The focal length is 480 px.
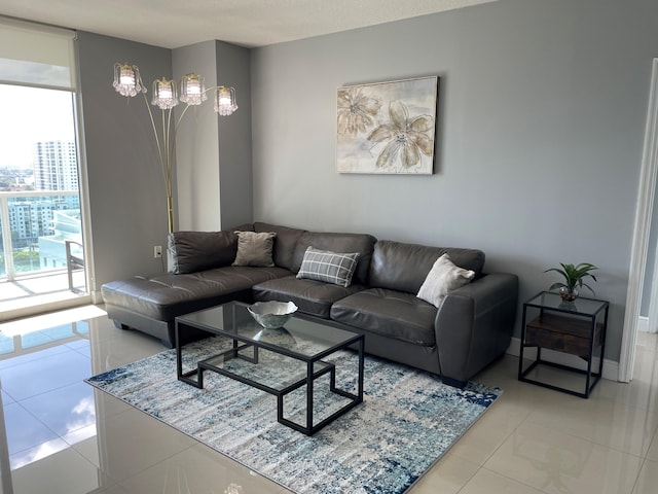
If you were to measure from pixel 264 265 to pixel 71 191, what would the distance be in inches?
78.9

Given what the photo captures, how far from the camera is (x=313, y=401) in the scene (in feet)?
8.75

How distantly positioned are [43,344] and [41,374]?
622 millimetres

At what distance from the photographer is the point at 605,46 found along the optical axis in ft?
10.2

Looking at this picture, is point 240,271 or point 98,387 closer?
point 98,387

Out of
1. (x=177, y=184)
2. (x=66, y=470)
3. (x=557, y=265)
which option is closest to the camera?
(x=66, y=470)

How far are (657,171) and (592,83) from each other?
71cm

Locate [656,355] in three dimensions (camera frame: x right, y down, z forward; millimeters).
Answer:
(2504, 829, 3684)

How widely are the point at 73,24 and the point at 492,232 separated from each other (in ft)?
13.0

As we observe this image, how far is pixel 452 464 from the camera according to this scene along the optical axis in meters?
2.29

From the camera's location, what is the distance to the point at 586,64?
10.4 ft

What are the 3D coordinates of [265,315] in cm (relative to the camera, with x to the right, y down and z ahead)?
(-38, 41, 291)

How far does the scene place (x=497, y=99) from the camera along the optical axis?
11.7 ft

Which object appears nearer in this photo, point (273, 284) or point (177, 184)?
point (273, 284)

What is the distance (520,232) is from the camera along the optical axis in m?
3.56

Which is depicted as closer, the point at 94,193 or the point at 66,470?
the point at 66,470

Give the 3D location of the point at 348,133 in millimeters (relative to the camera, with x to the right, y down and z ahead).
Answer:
(172, -1027, 4355)

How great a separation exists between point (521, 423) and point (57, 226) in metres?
4.37

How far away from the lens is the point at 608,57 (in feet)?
10.2

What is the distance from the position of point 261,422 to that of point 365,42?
3.21m

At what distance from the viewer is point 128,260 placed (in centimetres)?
498

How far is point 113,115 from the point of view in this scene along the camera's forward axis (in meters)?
4.71

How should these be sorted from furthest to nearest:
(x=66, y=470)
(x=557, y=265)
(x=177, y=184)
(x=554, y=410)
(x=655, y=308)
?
(x=177, y=184) > (x=655, y=308) > (x=557, y=265) > (x=554, y=410) > (x=66, y=470)
